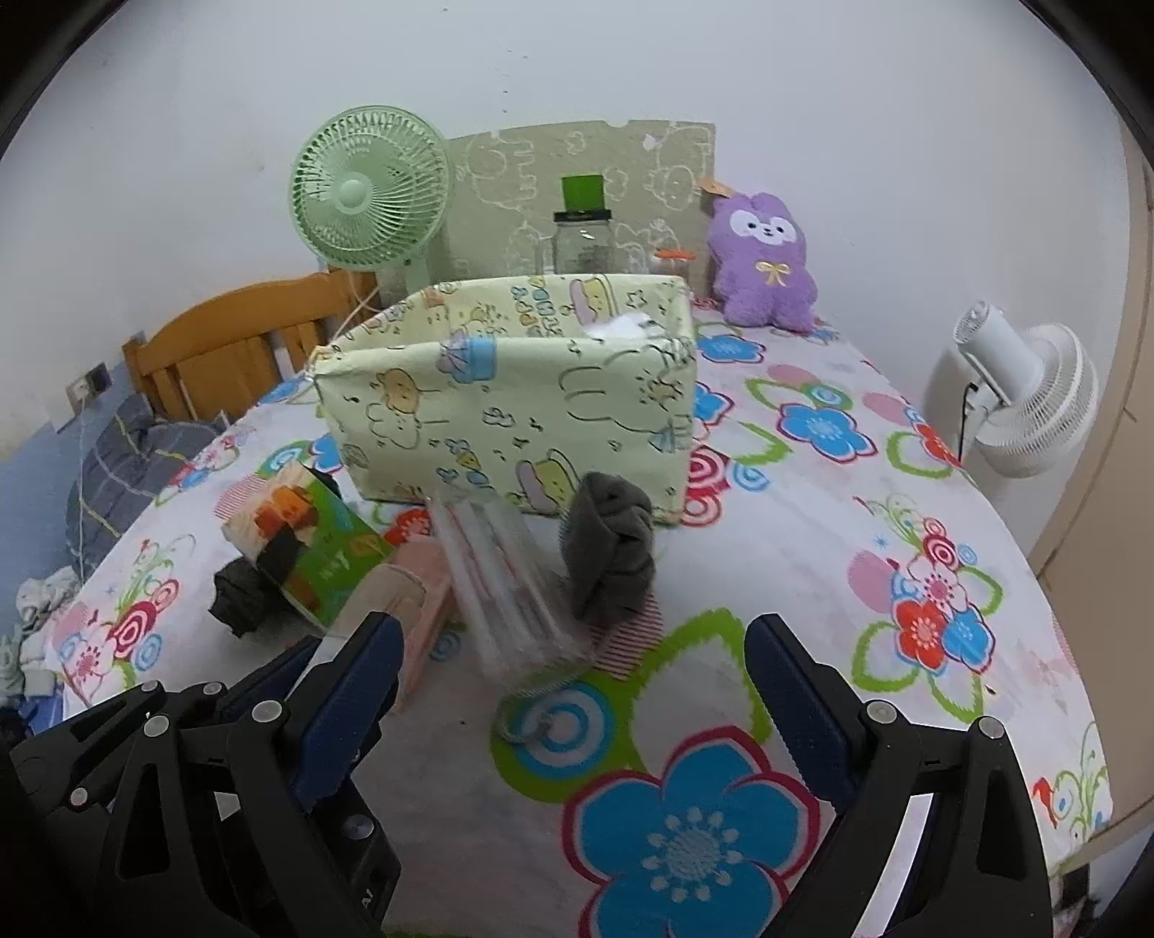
Input: After rotating the image 180 degrees, would the purple plush be shown higher than the dark grey sock located at (606, 532)?
Output: no
Input: Which would need the smaller protective sleeve, the purple plush or the dark grey sock located at (606, 532)?
Output: the dark grey sock
Input: Relative to the purple plush, is steering to the right a move away from or toward it?
Output: toward
Input: Would the gripper need to open wider for the dark grey sock located at (606, 532) than for the purple plush?
Output: no
Input: Suppose I mirror this picture across its horizontal axis. Would the purple plush then appear on the right or left?
Output: right
Input: If the image were displayed upside down on a monitor, which of the dark grey sock located at (606, 532) or the purple plush would a viewer see further down the screen?
Output: the purple plush
